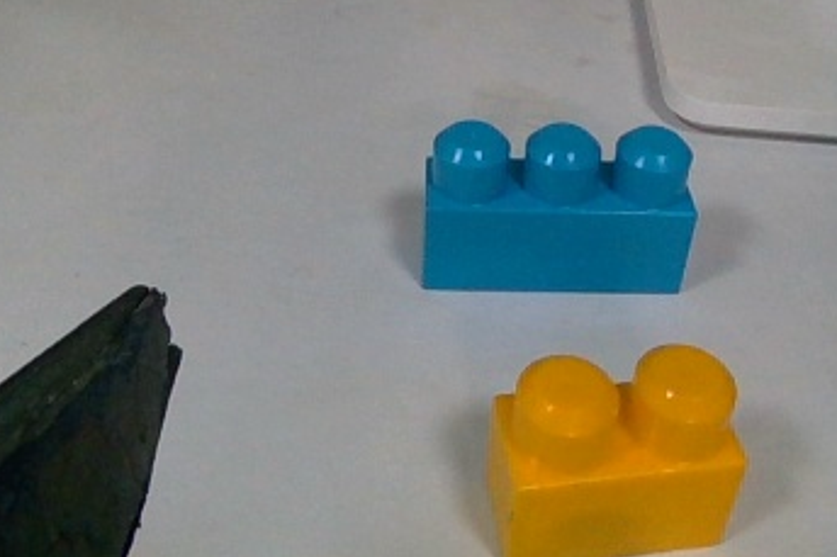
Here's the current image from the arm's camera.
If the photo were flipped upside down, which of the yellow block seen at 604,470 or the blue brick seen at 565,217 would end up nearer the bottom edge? the blue brick
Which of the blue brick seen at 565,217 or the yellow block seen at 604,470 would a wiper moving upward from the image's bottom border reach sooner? the yellow block
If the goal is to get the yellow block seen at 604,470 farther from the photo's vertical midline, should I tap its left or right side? left
